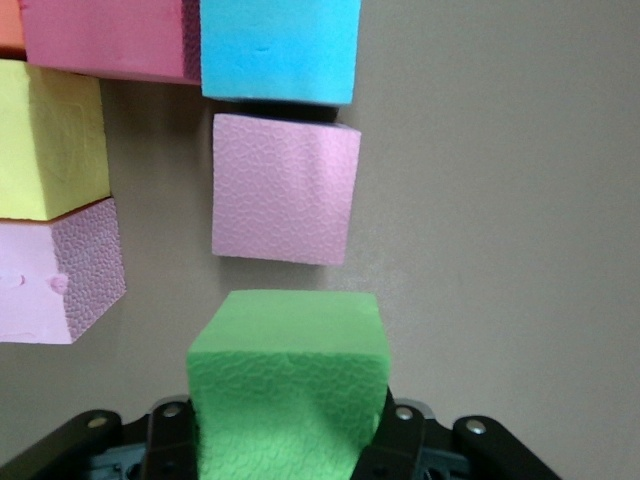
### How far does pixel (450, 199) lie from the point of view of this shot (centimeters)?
23.2

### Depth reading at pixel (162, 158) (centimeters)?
21.5

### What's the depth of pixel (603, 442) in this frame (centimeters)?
30.0

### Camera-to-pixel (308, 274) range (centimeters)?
24.2

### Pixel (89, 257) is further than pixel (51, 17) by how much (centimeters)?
5.6

